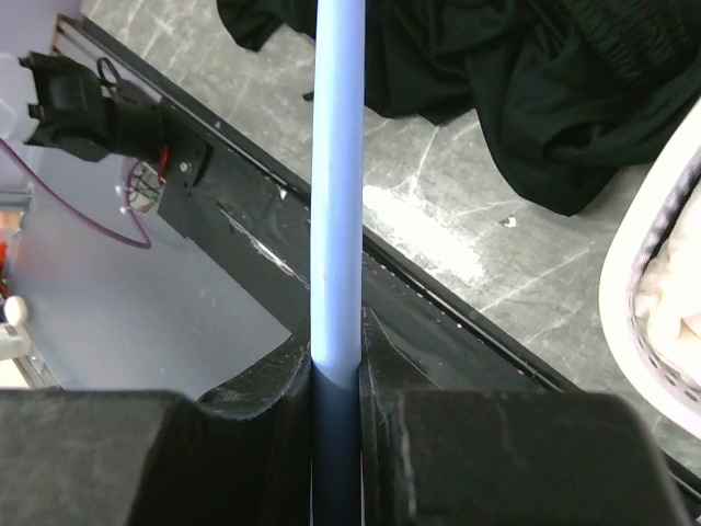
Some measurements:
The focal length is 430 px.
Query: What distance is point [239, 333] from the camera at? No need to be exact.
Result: About 48 cm.
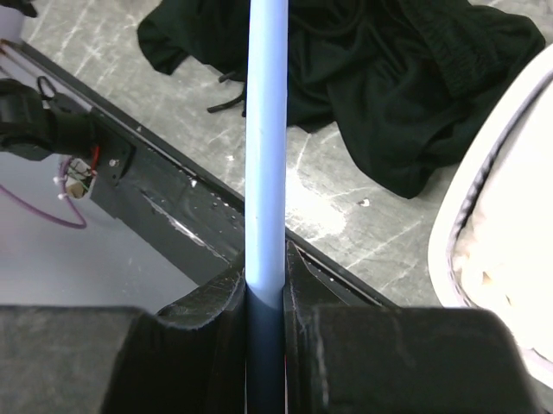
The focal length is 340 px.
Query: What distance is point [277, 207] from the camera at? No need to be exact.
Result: About 9 cm.
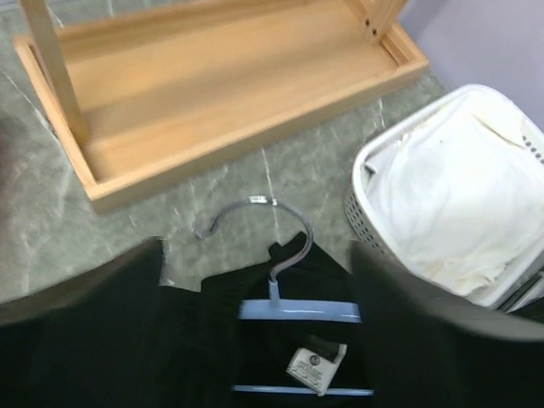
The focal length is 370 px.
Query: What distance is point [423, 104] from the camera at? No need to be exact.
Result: About 65 cm.
